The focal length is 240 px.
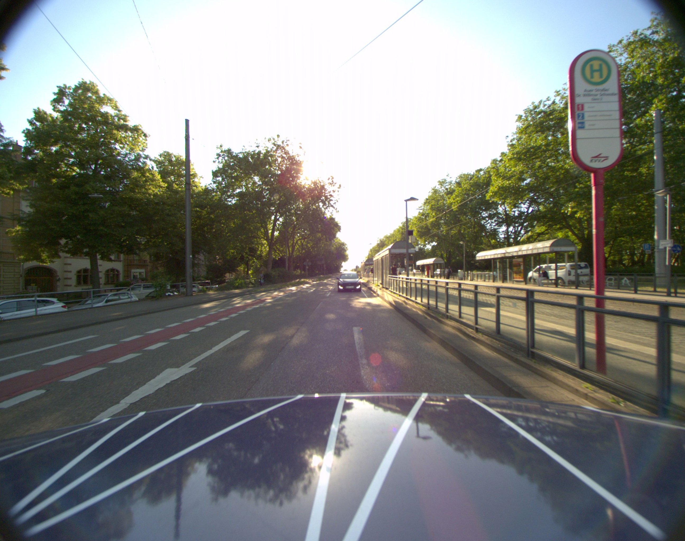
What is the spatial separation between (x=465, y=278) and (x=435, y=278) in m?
8.73

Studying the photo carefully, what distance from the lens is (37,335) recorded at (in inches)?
274

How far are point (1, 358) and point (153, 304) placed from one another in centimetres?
847

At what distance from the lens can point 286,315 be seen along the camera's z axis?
9489mm

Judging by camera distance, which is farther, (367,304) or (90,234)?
(90,234)

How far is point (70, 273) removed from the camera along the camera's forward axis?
29.2 metres

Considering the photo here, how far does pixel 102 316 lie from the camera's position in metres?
9.63

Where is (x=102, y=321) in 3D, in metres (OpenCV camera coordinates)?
(-8.83, 1.76, 8.82)

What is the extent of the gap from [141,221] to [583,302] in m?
31.4

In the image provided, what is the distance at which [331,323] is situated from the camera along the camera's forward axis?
25.6 feet

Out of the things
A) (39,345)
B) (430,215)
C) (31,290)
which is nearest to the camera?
(39,345)

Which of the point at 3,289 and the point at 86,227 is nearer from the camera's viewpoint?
the point at 86,227

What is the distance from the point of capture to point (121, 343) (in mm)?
6244

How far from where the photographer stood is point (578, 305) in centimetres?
1065

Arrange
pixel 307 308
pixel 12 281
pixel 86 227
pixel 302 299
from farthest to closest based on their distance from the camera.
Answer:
pixel 12 281 > pixel 86 227 > pixel 302 299 > pixel 307 308

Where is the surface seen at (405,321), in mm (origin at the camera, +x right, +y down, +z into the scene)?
(1947, 1512, 7578)

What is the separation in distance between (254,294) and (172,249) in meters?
13.8

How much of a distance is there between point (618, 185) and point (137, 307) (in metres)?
35.1

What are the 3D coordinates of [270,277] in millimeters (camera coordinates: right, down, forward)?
(-9447, 561, 30806)

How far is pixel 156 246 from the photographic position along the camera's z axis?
84.7ft

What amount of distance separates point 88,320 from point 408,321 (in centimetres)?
1152

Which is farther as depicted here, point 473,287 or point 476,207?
point 476,207

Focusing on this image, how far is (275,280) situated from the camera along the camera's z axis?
105 feet
